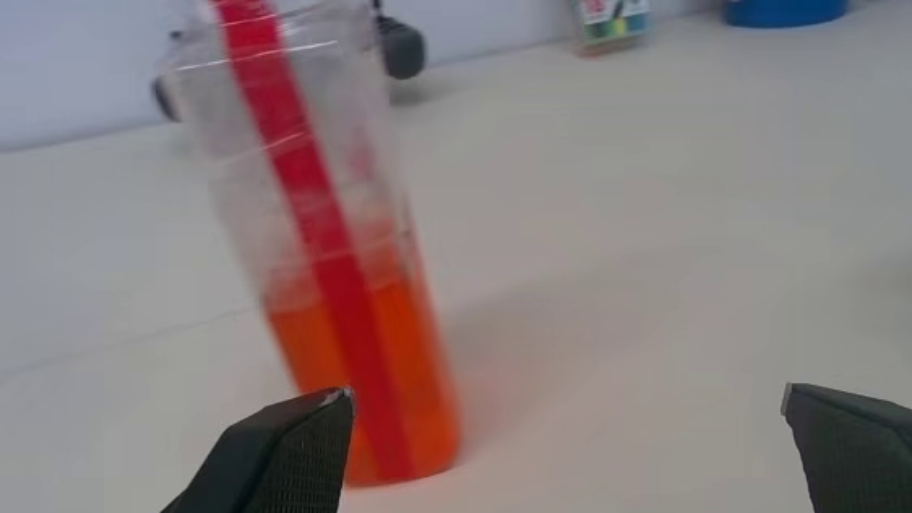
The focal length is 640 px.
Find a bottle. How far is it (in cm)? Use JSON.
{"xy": [276, 78], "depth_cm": 14.7}
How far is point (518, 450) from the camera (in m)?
0.208
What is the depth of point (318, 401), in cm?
9.4
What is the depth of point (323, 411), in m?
0.091
